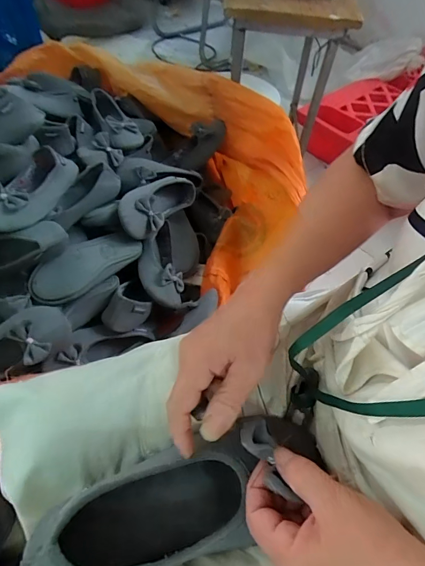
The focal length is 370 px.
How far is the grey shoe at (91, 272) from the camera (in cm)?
76.1
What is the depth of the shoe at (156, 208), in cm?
84.2
